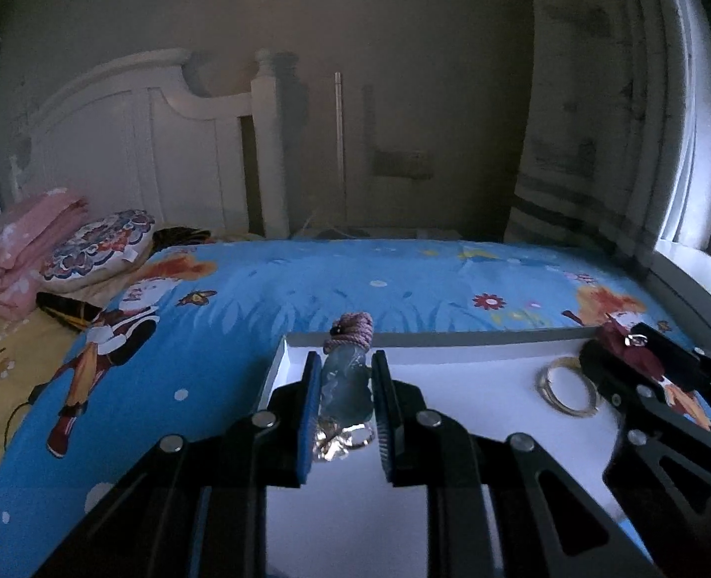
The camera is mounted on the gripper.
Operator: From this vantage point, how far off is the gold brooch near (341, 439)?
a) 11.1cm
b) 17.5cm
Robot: b
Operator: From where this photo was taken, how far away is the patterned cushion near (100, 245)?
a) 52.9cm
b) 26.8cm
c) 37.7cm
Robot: a
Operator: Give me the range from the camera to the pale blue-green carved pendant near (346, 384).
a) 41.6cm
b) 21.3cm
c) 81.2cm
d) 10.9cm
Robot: d
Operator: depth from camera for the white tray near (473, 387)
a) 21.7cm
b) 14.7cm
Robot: a
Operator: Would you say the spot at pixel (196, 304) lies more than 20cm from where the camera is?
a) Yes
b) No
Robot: a
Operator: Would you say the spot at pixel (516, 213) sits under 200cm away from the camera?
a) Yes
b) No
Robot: a
